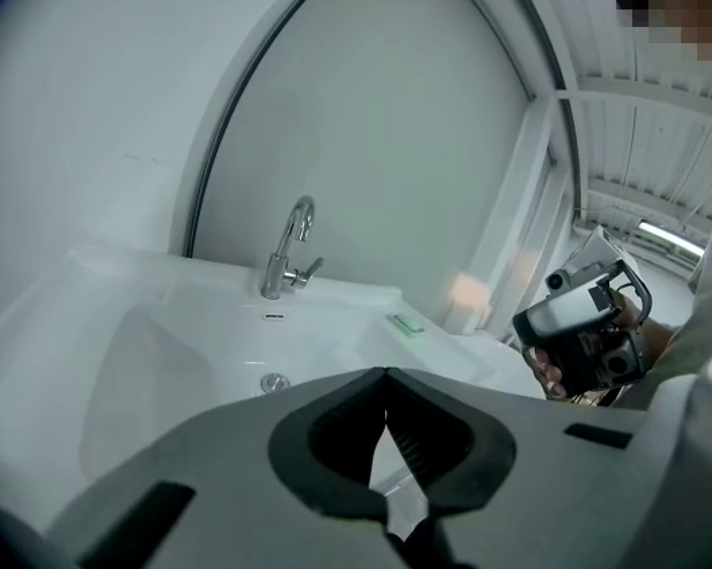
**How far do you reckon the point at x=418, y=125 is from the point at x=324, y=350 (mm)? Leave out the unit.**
940

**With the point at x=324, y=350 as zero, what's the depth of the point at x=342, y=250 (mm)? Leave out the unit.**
215

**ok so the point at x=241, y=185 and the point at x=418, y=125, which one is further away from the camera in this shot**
point at x=418, y=125

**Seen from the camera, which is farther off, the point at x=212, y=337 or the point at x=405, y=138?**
point at x=405, y=138

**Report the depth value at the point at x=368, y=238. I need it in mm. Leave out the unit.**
828

